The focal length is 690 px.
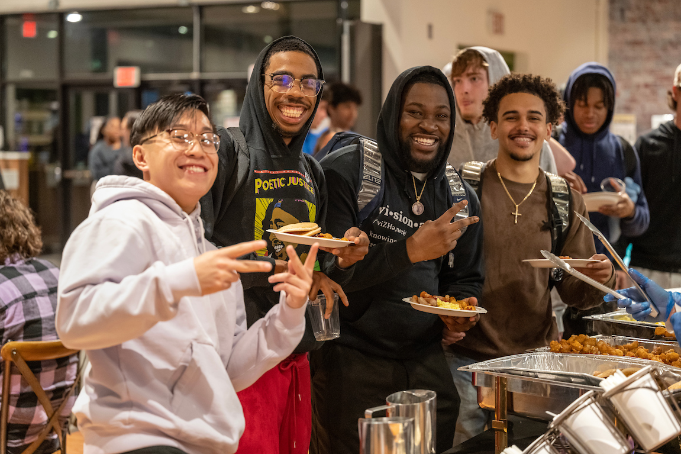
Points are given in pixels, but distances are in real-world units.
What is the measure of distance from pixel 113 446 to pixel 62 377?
1465 mm

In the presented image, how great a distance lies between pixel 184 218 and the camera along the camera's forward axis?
56.1 inches

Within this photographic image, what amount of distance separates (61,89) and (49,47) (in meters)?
0.55

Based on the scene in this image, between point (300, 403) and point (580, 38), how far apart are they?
295 inches

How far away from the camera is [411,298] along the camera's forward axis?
2100 mm

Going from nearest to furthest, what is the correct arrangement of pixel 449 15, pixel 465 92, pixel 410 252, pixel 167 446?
pixel 167 446 < pixel 410 252 < pixel 465 92 < pixel 449 15

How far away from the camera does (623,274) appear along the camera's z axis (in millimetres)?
3347

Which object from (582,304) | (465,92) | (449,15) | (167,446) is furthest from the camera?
(449,15)

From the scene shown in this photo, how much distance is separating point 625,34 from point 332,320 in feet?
25.0

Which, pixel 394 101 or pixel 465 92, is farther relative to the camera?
pixel 465 92

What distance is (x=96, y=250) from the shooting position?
1254 mm

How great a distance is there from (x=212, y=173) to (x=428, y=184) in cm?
105

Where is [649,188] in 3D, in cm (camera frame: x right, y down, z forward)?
(163, -20, 365)

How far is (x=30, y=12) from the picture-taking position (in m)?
8.80

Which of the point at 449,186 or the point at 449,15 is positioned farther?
the point at 449,15

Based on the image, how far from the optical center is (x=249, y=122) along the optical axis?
2.05 m

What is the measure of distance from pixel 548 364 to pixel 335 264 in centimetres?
70

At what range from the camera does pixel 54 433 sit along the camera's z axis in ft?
8.89

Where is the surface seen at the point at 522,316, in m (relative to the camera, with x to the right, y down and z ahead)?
(0.64, 0.32, 2.45)

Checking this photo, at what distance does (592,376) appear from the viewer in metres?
1.69

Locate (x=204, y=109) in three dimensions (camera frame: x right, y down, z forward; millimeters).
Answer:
(-297, -256, 1511)

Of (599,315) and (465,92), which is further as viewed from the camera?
(465,92)

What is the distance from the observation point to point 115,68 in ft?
28.7
